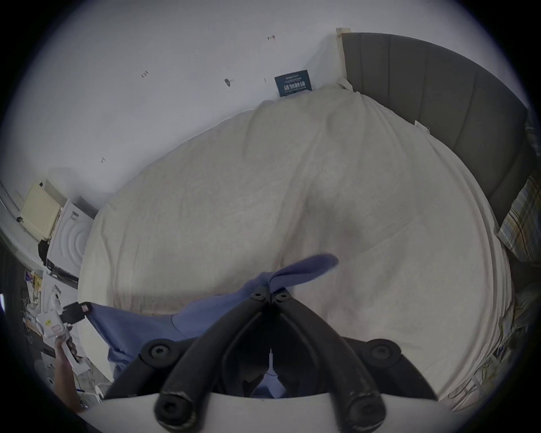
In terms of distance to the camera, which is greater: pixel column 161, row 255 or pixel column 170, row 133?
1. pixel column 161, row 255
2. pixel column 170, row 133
2
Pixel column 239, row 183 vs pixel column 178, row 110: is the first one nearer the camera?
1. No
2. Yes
2
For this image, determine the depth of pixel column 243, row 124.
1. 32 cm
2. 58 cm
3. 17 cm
2
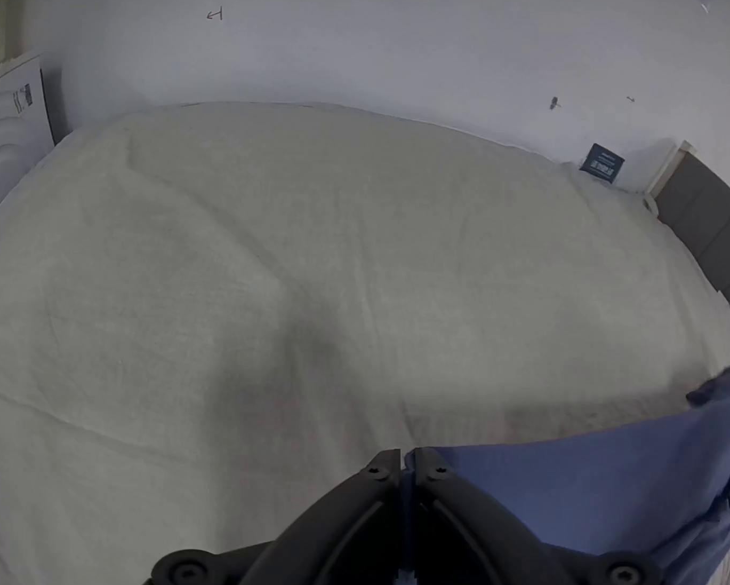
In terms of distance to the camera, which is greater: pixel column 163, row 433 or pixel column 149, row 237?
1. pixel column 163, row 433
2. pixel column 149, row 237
2
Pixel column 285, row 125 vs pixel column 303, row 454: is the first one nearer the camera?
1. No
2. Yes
1
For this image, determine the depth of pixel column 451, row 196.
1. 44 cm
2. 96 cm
1
